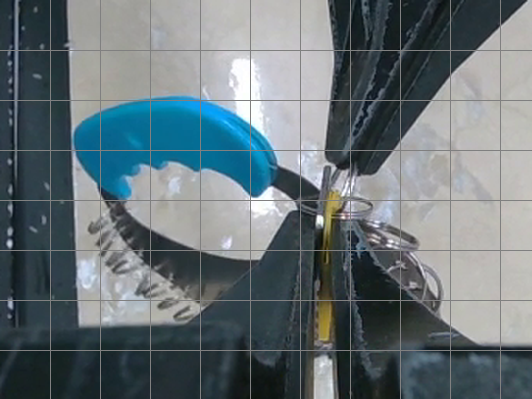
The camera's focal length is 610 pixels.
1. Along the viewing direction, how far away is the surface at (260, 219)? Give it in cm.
48.1 centimeters.
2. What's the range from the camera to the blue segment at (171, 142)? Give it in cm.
16.8 centimeters.
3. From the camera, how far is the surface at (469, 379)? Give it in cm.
3.2 centimeters.
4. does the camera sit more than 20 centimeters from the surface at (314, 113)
Yes.
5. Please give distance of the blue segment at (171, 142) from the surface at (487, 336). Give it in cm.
39.1 centimeters.
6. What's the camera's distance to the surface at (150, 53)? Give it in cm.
50.7 centimeters.
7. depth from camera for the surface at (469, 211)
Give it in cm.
50.7 centimeters.
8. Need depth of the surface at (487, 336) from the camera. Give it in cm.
47.9 centimeters.
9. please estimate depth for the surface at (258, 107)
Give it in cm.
50.7 centimeters.
